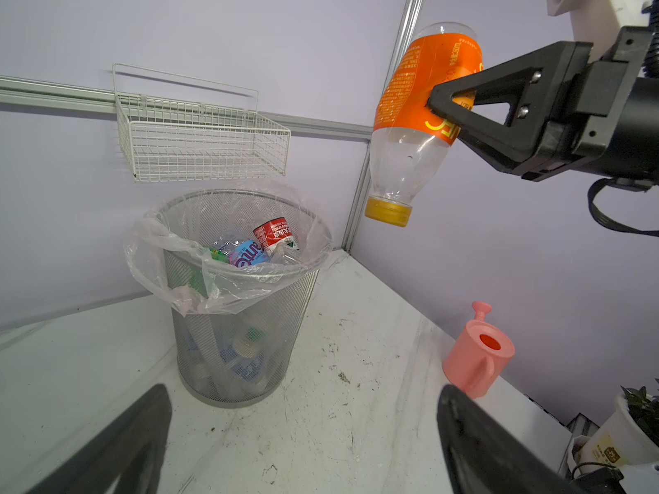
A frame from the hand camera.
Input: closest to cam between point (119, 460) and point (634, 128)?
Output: point (119, 460)
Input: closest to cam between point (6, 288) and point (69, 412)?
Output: point (69, 412)
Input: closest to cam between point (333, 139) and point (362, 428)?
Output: point (362, 428)
